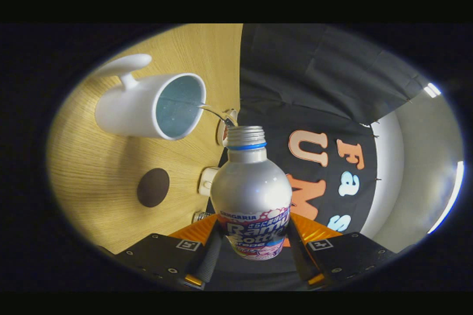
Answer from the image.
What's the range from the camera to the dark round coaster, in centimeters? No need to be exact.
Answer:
23cm
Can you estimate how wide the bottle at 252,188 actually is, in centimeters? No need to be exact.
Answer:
6cm
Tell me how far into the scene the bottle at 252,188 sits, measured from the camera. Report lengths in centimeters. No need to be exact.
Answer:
9cm
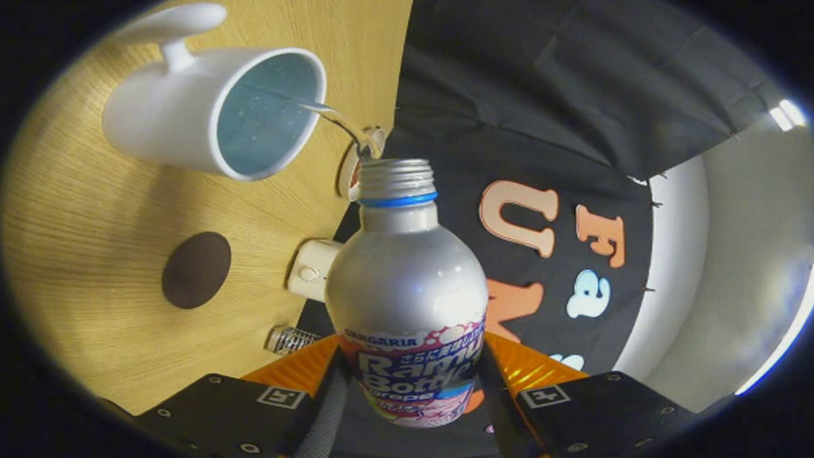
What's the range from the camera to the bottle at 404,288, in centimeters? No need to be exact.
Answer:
9cm
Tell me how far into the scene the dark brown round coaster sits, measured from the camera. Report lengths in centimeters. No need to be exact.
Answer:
22cm
